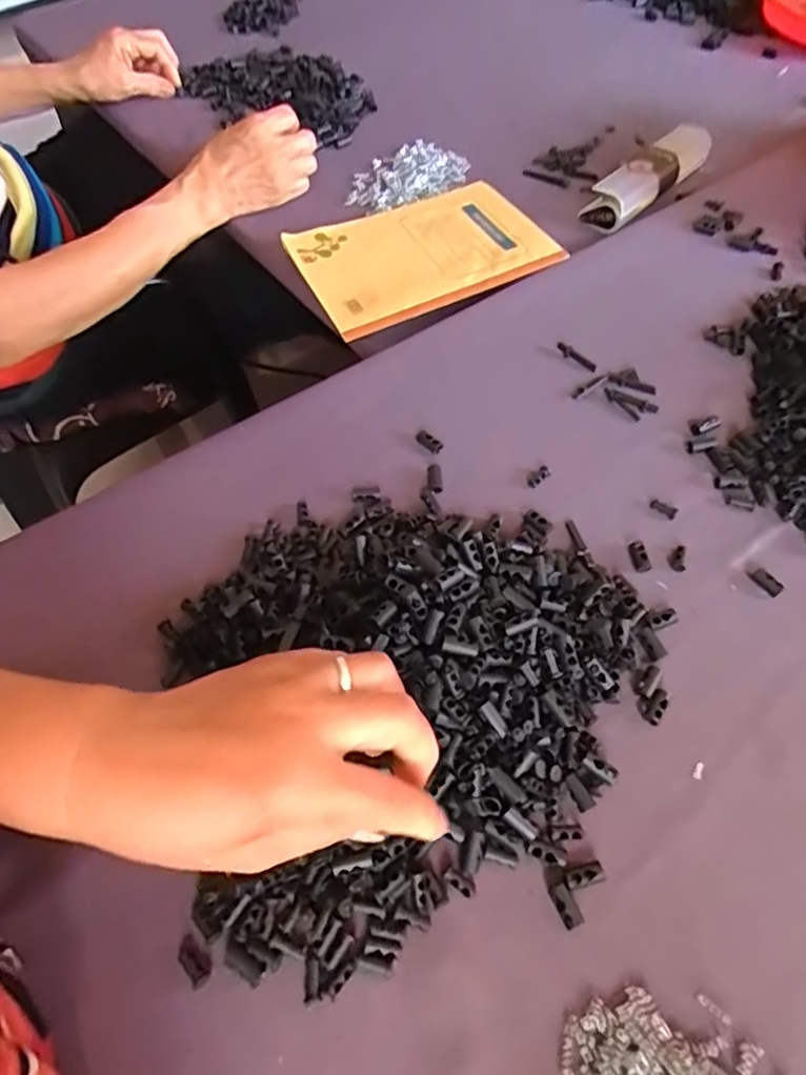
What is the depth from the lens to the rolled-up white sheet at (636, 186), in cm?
59.6
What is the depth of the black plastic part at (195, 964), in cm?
27.9
